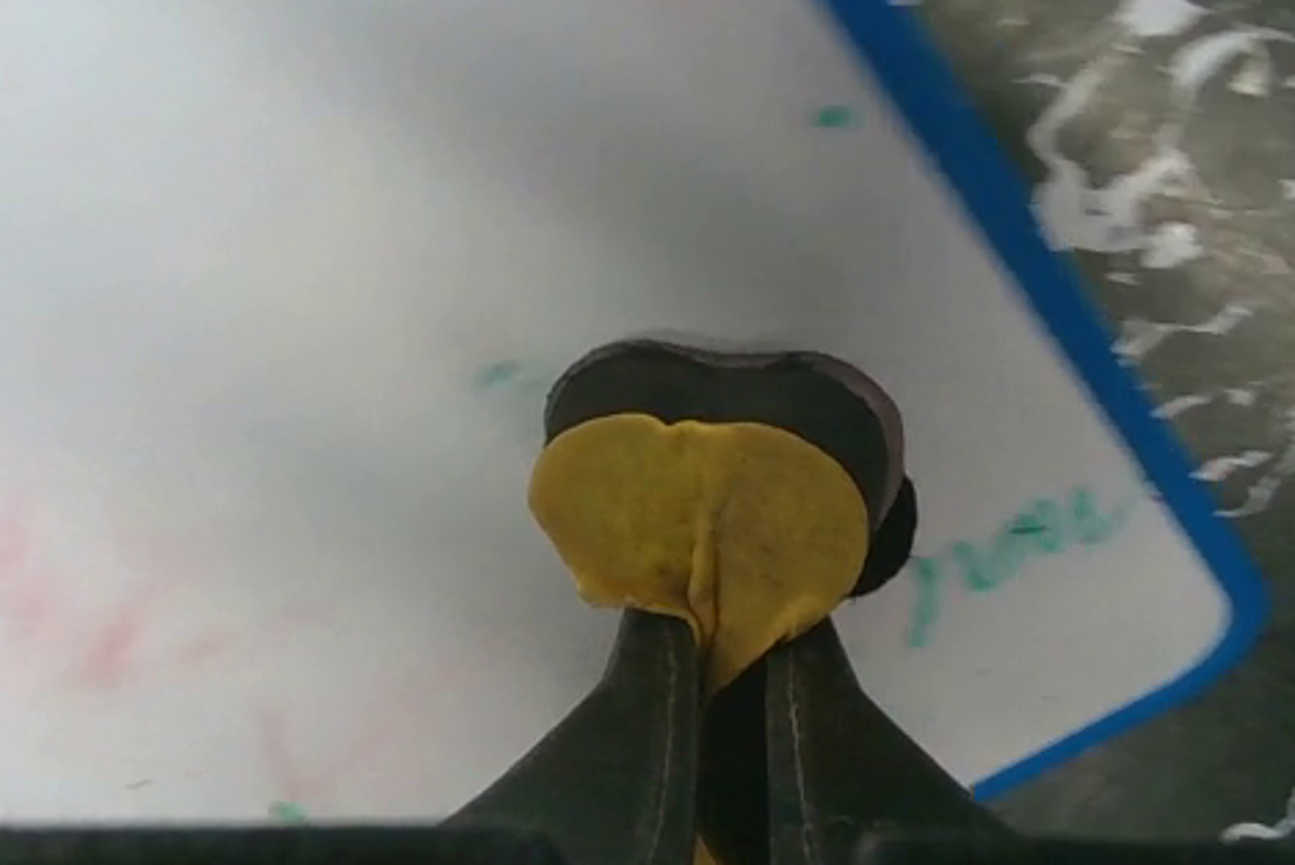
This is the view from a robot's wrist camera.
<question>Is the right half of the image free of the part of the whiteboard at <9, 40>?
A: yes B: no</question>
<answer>A: yes</answer>
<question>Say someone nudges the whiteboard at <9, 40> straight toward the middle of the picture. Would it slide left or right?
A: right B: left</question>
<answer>A: right</answer>
